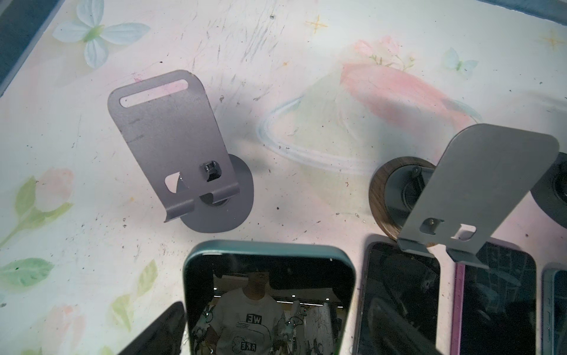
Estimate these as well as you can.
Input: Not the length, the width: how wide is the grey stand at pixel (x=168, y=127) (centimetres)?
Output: 5.9 cm
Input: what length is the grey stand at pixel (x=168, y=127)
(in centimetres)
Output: 13.7 cm
